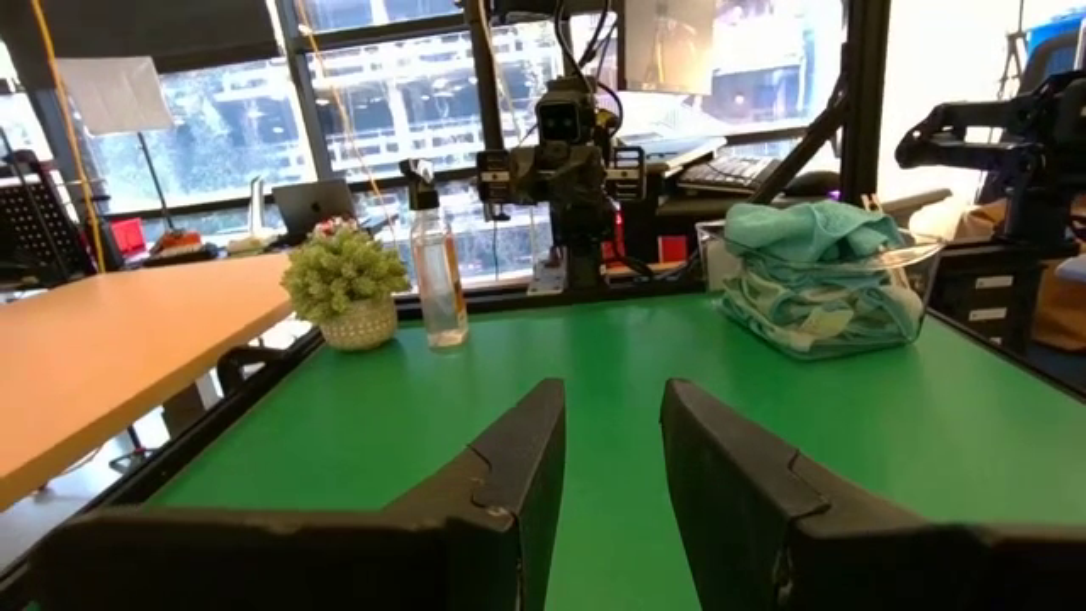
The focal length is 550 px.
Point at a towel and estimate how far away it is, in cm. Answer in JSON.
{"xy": [823, 308], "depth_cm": 50.7}
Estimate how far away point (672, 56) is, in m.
1.00
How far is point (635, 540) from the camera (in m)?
0.33
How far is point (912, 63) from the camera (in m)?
2.88
